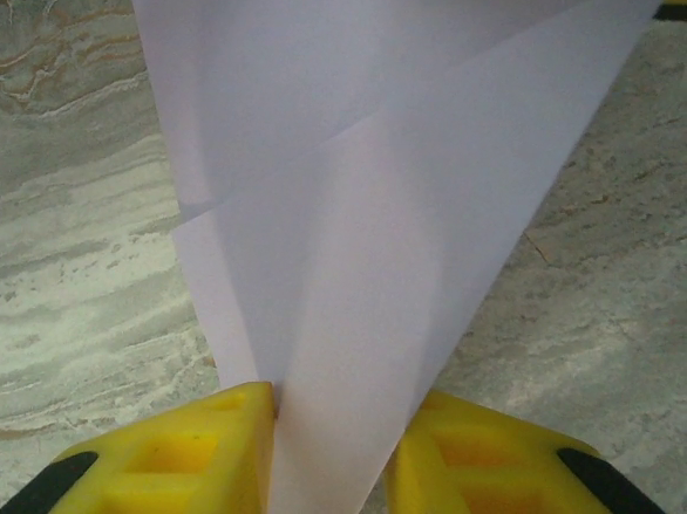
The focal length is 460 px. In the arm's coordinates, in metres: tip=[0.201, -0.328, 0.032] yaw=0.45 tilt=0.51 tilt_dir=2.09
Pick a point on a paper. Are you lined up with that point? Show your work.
Paper: at (399, 81)
Spot straight below the gripper: (324, 406)
Gap right in the picture ≈ 0.017 m
Gap up in the picture ≈ 0.070 m
Picture right, in the arm's axes = (cos(yaw), sin(yaw)) = (cos(0.45), sin(0.45)) = (0.900, 0.435)
Picture up, in the arm's axes = (-sin(yaw), cos(yaw)) = (-0.435, 0.900)
Move = gap right × picture right + gap up × picture up = 0.017 × (0.900, 0.435) + 0.070 × (-0.435, 0.900) = (-0.015, 0.070) m
New position = tip + move = (0.201, -0.328) + (-0.015, 0.070) = (0.186, -0.258) m
Distance to move = √((-0.015)² + 0.070²) = 0.072 m
Lined up (within 0.02 m)? 0.072 ≥ 0.02, so no
